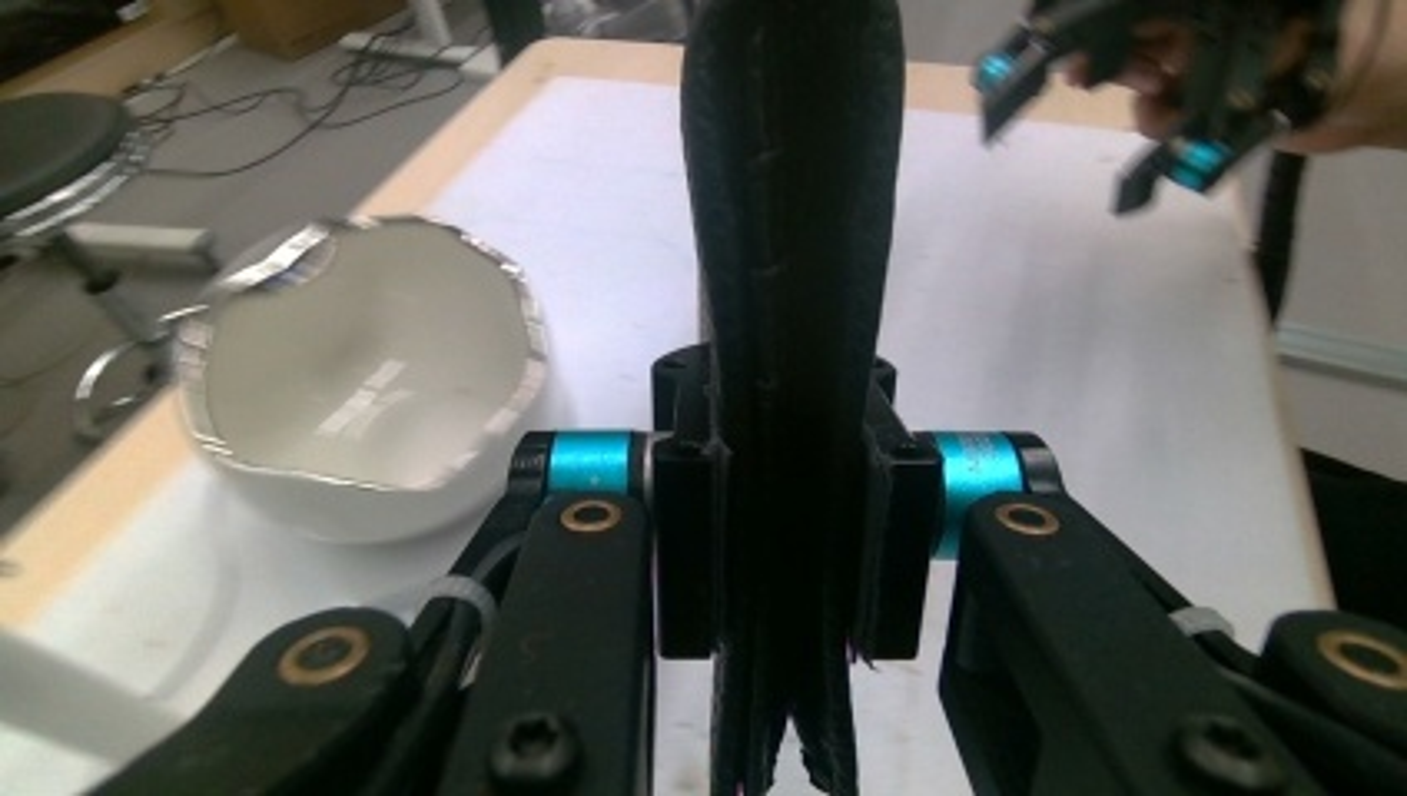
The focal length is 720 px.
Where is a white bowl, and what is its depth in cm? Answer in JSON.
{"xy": [363, 339], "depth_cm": 32.8}
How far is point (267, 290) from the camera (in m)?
0.269
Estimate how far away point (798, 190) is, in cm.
7.2
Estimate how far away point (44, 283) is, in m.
1.559
